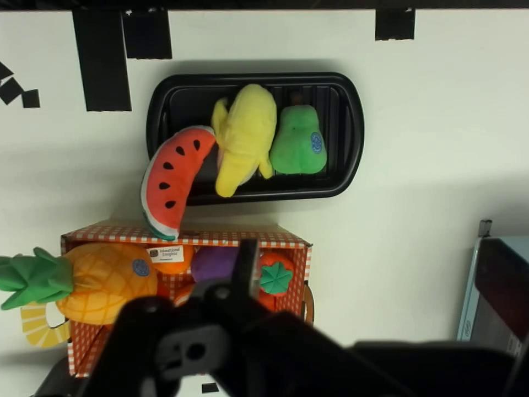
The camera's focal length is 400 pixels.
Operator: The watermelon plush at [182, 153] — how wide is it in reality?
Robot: 4.7 centimeters
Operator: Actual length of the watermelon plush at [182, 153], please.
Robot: Roughly 11.8 centimeters at its longest.
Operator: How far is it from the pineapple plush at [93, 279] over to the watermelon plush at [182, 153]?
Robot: Close to 14.9 centimeters.
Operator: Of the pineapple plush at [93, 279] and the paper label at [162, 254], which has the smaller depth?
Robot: The pineapple plush sits closer.
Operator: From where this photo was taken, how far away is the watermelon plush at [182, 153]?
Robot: 42.6 centimeters from the camera.
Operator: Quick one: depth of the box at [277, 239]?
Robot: 45.9 centimeters or so.
